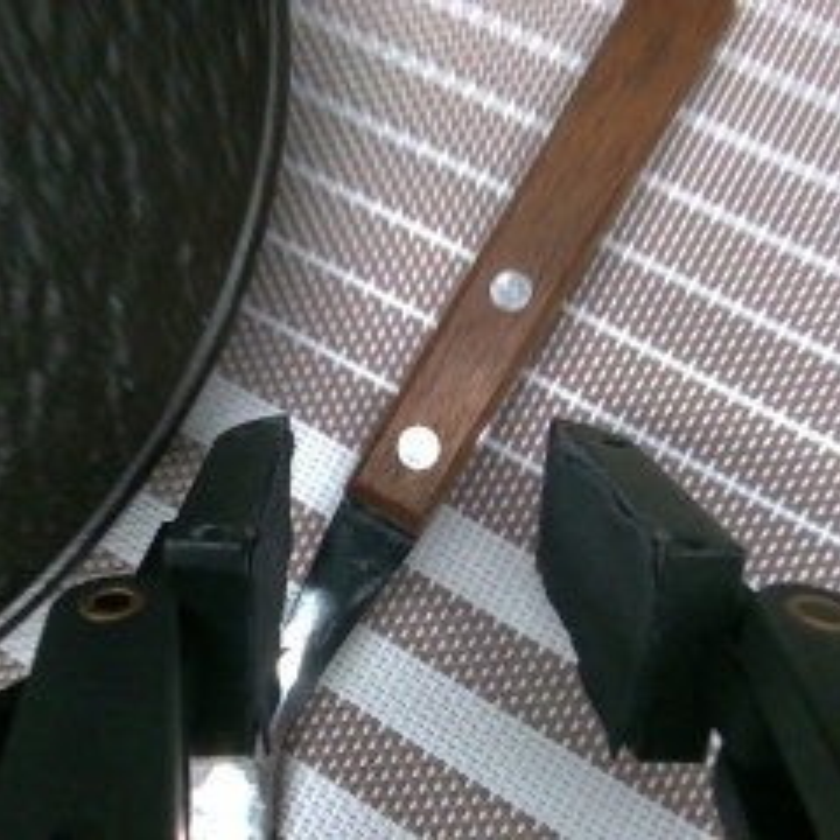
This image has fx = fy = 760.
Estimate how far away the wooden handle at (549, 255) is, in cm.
10.1
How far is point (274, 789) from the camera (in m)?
0.121
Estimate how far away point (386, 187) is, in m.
0.134
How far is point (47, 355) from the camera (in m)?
0.119
